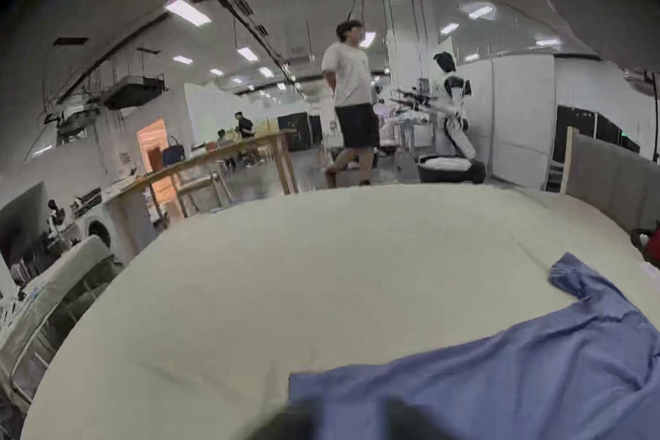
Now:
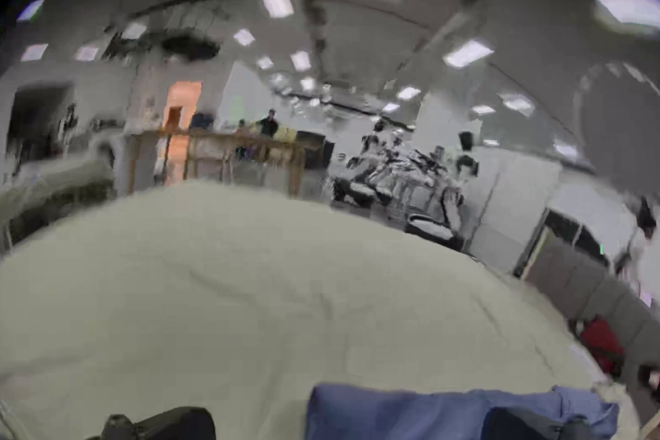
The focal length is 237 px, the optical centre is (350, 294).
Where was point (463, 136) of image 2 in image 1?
[440, 58]
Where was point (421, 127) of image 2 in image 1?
[395, 68]
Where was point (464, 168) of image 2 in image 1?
[455, 91]
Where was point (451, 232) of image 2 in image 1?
[468, 161]
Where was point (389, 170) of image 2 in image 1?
[381, 121]
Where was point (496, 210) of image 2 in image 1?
[505, 123]
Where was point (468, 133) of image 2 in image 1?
[444, 54]
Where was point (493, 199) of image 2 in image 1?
[497, 113]
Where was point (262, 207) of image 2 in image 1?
[238, 229]
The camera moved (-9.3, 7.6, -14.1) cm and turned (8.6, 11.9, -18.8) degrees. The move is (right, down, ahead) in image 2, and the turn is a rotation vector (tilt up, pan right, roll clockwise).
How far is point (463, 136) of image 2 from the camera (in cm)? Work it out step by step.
In image 1: (440, 58)
Lens distortion: too large to triangulate
Depth by eye ~ 207.3 cm
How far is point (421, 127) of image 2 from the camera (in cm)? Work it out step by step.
In image 1: (395, 68)
Lens distortion: too large to triangulate
Depth by eye ~ 465.2 cm
